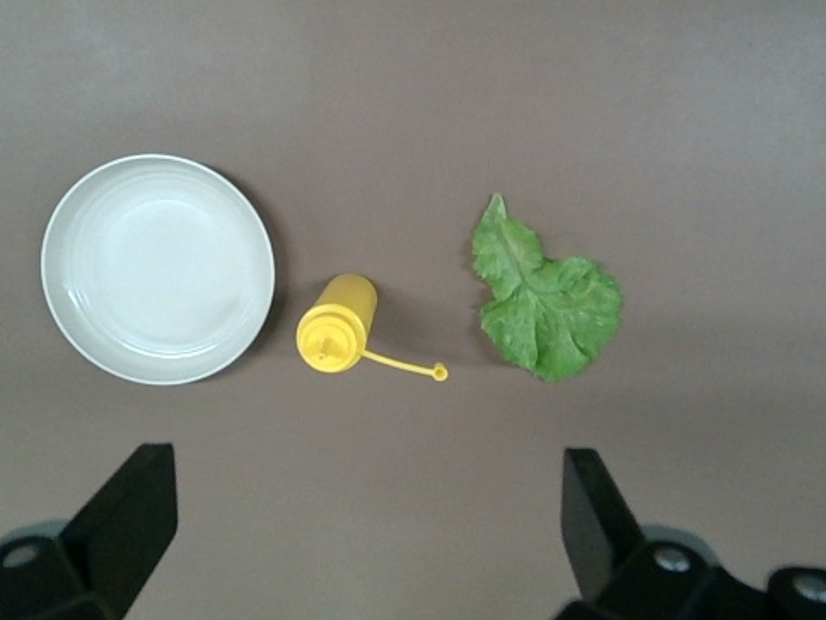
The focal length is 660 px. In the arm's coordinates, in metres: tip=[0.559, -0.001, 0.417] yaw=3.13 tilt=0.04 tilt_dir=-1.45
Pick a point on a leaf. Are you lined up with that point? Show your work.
Leaf: at (548, 318)
Where the gripper would land: (405, 256)
Gap right in the image ≈ 0.123 m
Gap up in the image ≈ -0.053 m
Image right, in the arm's axes = (cos(yaw), sin(yaw)) = (cos(3.13), sin(3.13)) = (-1.000, 0.012)
Image up, in the arm's axes = (-sin(yaw), cos(yaw)) = (-0.012, -1.000)
Move = gap right × image right + gap up × image up = 0.123 × (-1.000, 0.012) + (-0.053) × (-0.012, -1.000) = (-0.122, 0.054) m
Target = tip + move = (0.559, -0.001) + (-0.122, 0.054) = (0.437, 0.053) m
Length of the move = √((-0.122)² + 0.054²) = 0.133 m
Lined up (within 0.02 m)? 0.133 ≥ 0.02, so no
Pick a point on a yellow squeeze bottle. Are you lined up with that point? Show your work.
Yellow squeeze bottle: at (333, 330)
Where the gripper would land: (405, 256)
Gap right in the image ≈ -0.045 m
Gap up in the image ≈ -0.028 m
Image right, in the arm's axes = (cos(yaw), sin(yaw)) = (cos(3.13), sin(3.13)) = (-1.000, 0.012)
Image up, in the arm's axes = (-sin(yaw), cos(yaw)) = (-0.012, -1.000)
Move = gap right × image right + gap up × image up = -0.045 × (-1.000, 0.012) + (-0.028) × (-0.012, -1.000) = (0.045, 0.027) m
Target = tip + move = (0.559, -0.001) + (0.045, 0.027) = (0.604, 0.026) m
Length of the move = √(0.045² + 0.027²) = 0.052 m
Lined up (within 0.02 m)? 0.052 ≥ 0.02, so no
